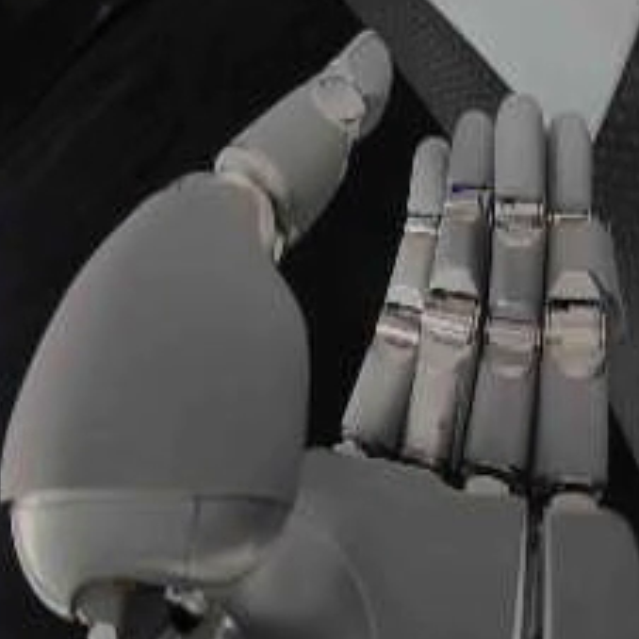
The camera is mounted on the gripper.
(1) The spot at [40, 241] nearer to the lens than the spot at [612, 29]?
Solution: No
(2) Is the spot at [606, 125] nearer to the camera than the spot at [148, 173], or the other way round?
Solution: The nearer one is the spot at [606, 125].
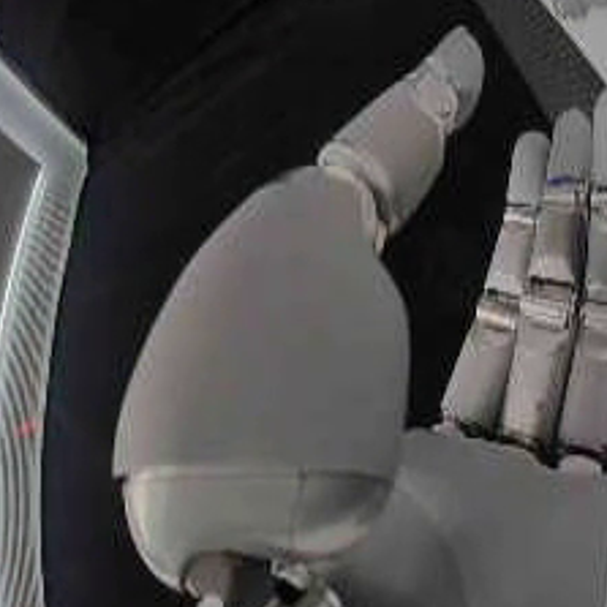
(3) The spot at [605, 36] nearer to the lens than the spot at [308, 99]?
Solution: Yes
(4) Is the spot at [186, 12] nearer to the camera than the spot at [308, 63], or the other way round?
Solution: The nearer one is the spot at [308, 63].
